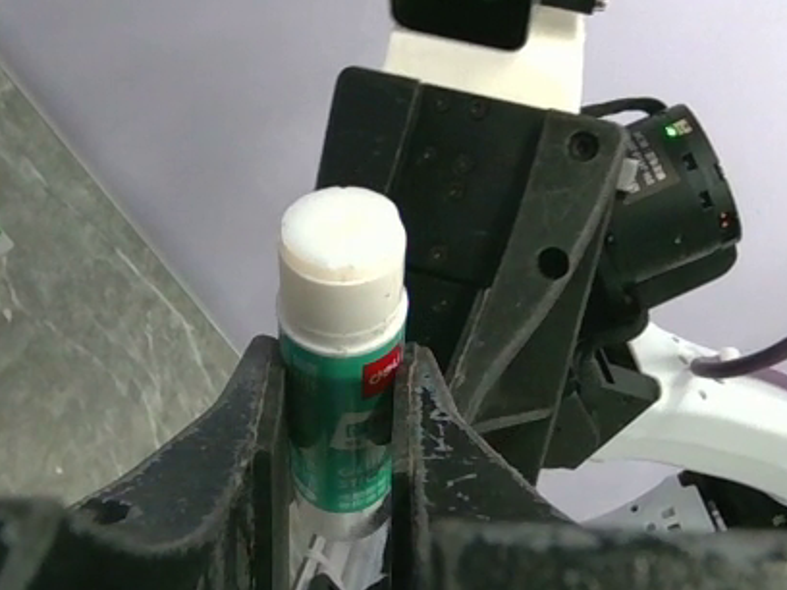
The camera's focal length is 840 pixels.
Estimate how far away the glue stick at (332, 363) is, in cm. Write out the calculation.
Physical size ~ 1.7 cm
Edge pixels: (284, 363), (400, 363)
Size in the image = 400 - 284 = 116 px
Depth = focal length * physical size / size in the image = 840 * 1.7 / 116 = 12.3 cm
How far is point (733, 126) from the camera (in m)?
0.731
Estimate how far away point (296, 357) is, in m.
0.123
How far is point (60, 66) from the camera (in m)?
0.805
